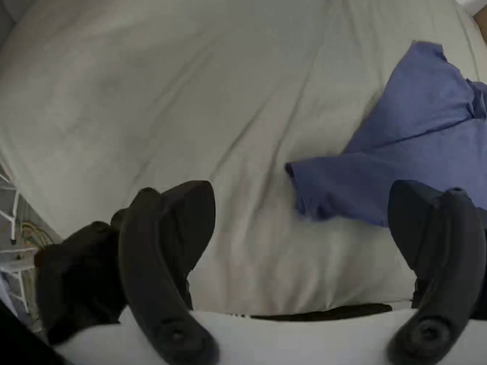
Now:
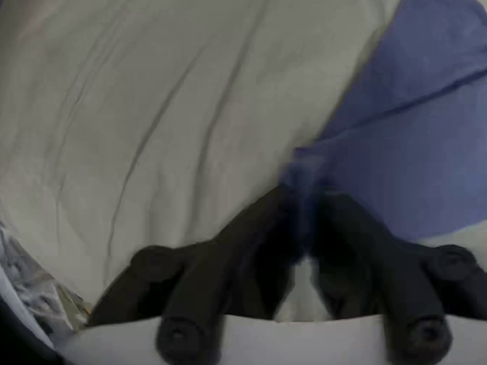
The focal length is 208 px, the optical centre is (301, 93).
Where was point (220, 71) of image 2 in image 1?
[285, 108]
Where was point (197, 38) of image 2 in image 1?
[270, 85]
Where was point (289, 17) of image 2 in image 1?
[324, 78]
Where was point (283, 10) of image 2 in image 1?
[320, 74]
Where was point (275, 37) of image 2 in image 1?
[316, 91]
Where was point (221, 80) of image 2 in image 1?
[286, 113]
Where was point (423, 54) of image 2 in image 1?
[406, 106]
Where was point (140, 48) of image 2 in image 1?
[231, 85]
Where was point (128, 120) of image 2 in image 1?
[223, 131]
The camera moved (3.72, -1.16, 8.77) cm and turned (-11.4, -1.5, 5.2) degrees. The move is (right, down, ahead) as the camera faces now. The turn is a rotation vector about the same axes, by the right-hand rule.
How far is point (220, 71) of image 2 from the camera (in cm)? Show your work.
Match in image 1: (285, 108)
Lens distortion: small
Without the rotation = (285, 108) rotated by (11.4, 1.5, -5.2) degrees = (290, 68)
Disparity in x = 290 - 220 = 70 px
Pixels from centre = 290 - 301 = -11 px
Depth = (focal length * move right - pixels from centre * move ahead) / disparity = (208 * 3.72 - (-11) * 8.77) / 70 = (773.76 - (-96.47)) / 70 = 870.23 / 70 = 12.4 cm
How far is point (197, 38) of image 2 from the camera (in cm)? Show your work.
Match in image 1: (270, 85)
Lens distortion: too large to triangulate
Depth: about 11.9 cm
